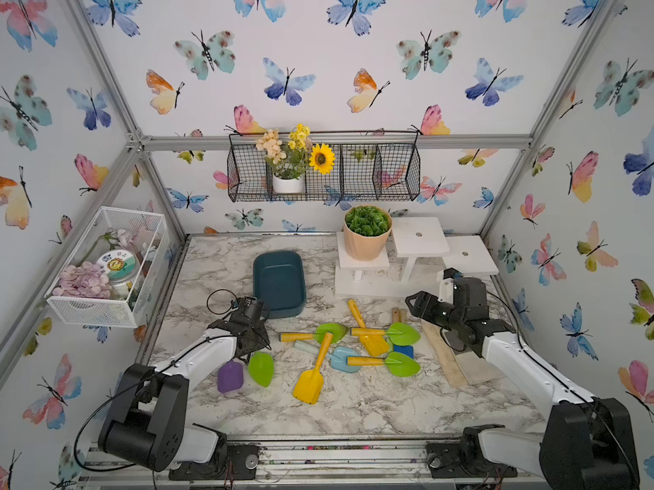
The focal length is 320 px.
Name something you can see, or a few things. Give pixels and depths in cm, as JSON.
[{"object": "yellow square scoop", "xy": [376, 345], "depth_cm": 93.9}, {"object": "yellow shovel orange handle", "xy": [307, 388], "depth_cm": 86.8}, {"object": "green shovel", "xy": [400, 363], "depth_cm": 88.9}, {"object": "terracotta pot green plant", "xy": [367, 228], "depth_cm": 85.6}, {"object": "blue shovel wooden handle", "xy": [399, 316], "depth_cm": 98.1}, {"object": "green shovel", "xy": [403, 334], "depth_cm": 94.2}]
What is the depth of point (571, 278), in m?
0.853
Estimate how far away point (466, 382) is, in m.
0.870
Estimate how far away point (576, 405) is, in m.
0.442
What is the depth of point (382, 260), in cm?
95.1
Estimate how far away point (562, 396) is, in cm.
44.7
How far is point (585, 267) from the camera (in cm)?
78.6
